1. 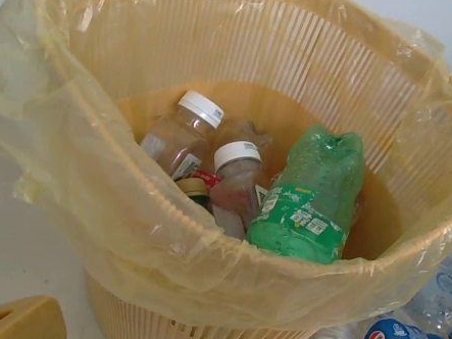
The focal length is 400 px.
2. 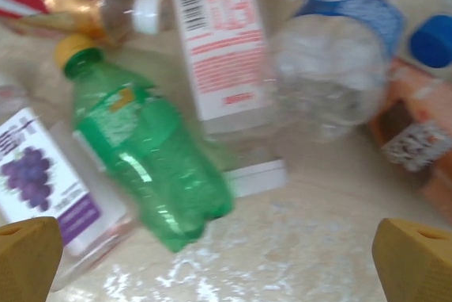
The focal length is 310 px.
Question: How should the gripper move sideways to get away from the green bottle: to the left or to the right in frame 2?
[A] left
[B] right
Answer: B

